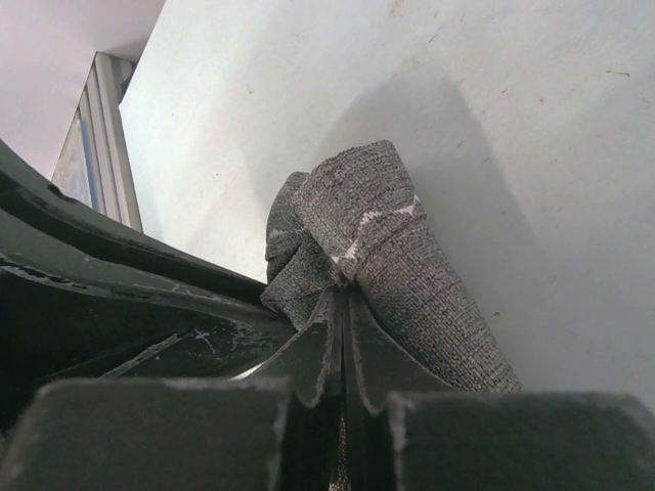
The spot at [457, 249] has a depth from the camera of 12.9 cm.
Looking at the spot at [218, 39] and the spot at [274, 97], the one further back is the spot at [218, 39].
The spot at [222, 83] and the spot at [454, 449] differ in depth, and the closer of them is the spot at [454, 449].
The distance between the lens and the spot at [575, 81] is 10.5 cm.
